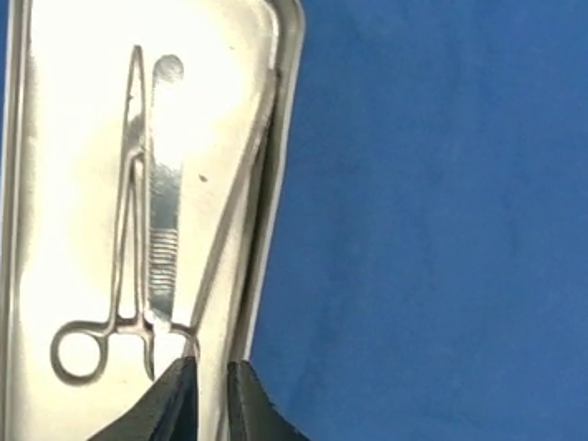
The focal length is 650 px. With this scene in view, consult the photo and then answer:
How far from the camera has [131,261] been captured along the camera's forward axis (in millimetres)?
237

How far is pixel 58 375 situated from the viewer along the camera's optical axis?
0.240 metres

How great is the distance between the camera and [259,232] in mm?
247

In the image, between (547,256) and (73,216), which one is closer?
(73,216)

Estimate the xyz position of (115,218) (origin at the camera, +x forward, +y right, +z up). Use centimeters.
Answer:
(23.2, -6.5, 0.1)

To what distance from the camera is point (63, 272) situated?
0.232 m

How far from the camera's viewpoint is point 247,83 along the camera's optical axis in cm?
23.3

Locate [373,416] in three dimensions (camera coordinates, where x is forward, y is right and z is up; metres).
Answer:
(0.280, 0.035, -0.085)

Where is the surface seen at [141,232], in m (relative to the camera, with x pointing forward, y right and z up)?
(0.236, -0.056, -0.005)

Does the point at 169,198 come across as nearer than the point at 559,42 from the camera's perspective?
Yes

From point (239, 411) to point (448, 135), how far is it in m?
0.179

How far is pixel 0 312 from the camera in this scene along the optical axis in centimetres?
22.9

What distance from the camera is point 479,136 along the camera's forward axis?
0.856ft

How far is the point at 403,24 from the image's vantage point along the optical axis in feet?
0.798

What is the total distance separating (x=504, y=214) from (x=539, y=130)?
3.5 centimetres

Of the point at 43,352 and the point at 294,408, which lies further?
the point at 294,408

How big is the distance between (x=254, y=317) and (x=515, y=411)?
13.4cm

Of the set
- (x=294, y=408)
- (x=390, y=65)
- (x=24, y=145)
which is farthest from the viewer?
(x=294, y=408)

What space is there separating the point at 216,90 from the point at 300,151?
38mm

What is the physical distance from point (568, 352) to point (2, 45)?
0.261m

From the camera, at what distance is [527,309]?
0.935 feet

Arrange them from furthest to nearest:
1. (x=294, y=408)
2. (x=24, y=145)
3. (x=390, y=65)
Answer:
(x=294, y=408) → (x=390, y=65) → (x=24, y=145)

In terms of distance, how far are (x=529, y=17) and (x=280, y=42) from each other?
0.094m
